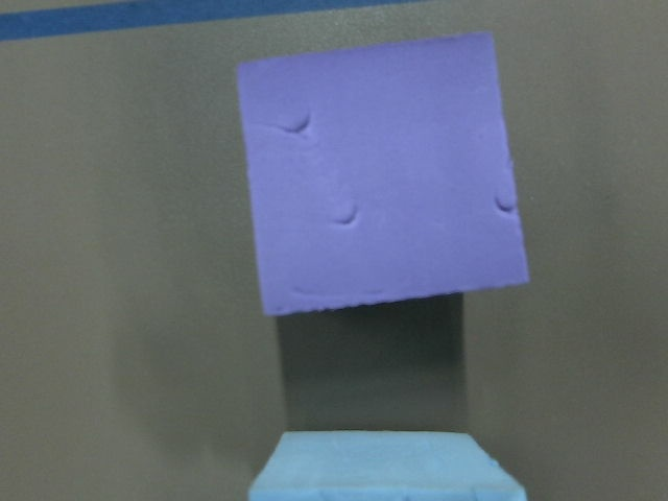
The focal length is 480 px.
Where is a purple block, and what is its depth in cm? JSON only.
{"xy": [383, 198], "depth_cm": 11.1}
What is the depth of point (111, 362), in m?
0.171
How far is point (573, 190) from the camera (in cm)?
17.1
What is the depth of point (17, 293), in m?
0.173
